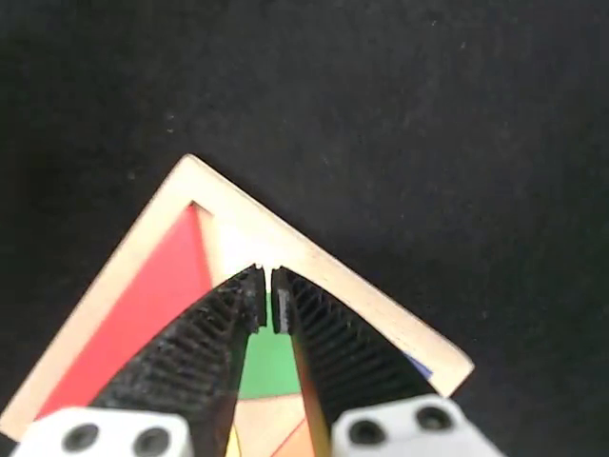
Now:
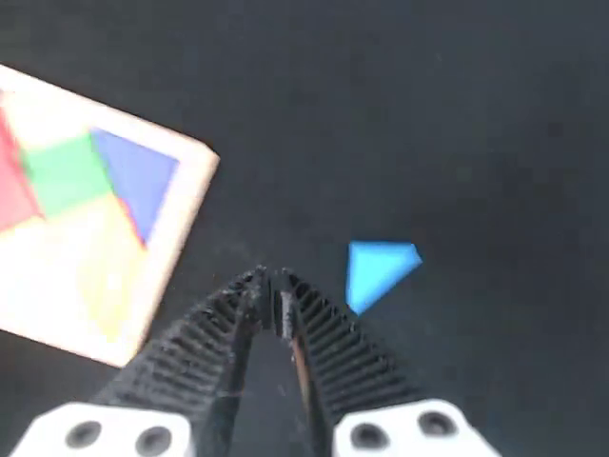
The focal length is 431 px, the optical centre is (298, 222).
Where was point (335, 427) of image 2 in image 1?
on the gripper
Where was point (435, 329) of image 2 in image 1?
out of view
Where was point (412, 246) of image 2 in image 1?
out of view
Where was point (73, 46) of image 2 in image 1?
[352, 197]
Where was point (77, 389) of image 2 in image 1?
out of view
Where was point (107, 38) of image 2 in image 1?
[398, 201]
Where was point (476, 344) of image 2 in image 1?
out of view
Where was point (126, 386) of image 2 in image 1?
on the gripper
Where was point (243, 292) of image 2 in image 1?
on the gripper
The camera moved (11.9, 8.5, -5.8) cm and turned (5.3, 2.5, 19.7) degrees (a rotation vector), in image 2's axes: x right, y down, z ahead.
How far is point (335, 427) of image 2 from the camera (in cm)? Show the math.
Same point in image 1: it moves with the camera, so can't triangulate
Depth ≈ 7.6 cm
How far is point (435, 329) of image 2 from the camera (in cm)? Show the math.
Same point in image 1: out of view, so can't triangulate
Depth ≈ 24.2 cm
